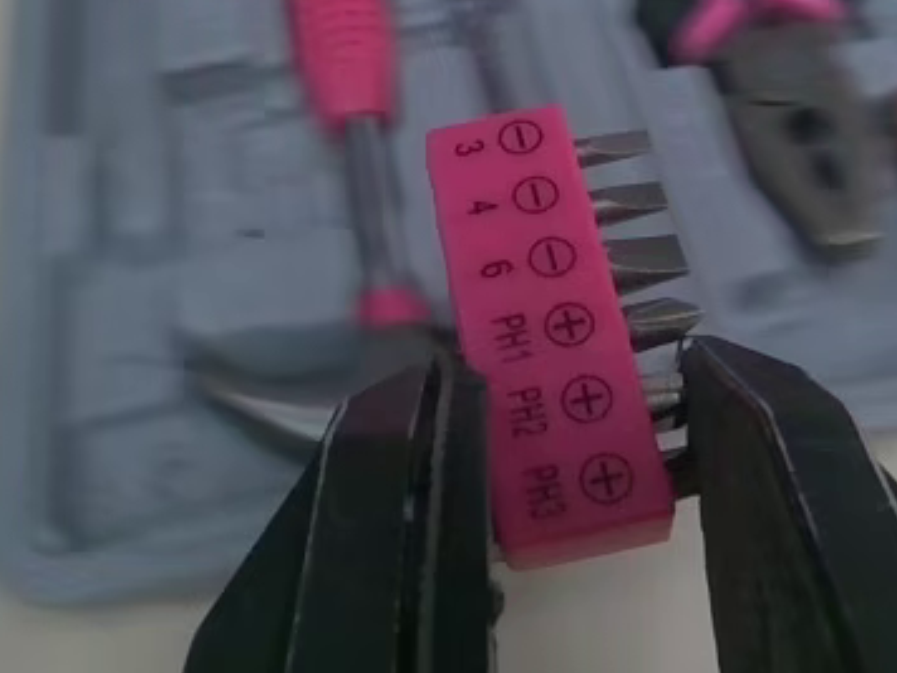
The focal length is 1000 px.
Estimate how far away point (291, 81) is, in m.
0.214
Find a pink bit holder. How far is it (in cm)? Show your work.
Location: (542, 328)
Edges: (503, 113), (592, 555)
Apparent size = sqrt((592 - 503)**2 + (555 - 113)**2) = 451 px
Real size ~ 4.9 cm
Distance = focal length * real size / apparent size = 1000 * 4.9 / 451 = 10.9 cm
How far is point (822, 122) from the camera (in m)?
0.195
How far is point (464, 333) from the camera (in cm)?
10.1
